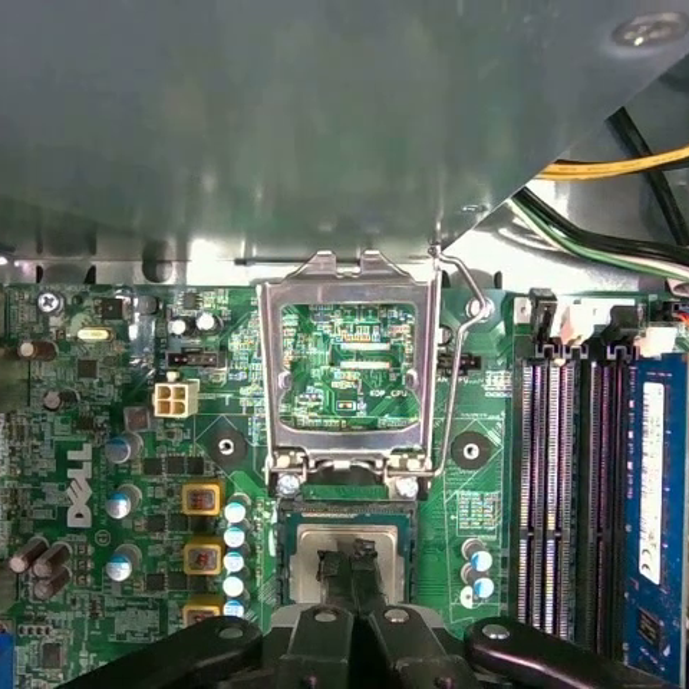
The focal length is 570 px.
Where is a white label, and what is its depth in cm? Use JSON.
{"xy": [653, 391], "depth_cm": 15.3}
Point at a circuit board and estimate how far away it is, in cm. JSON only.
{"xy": [45, 462], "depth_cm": 17.7}
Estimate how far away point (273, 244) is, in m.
0.150
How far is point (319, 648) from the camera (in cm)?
9.5
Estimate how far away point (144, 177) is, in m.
0.090
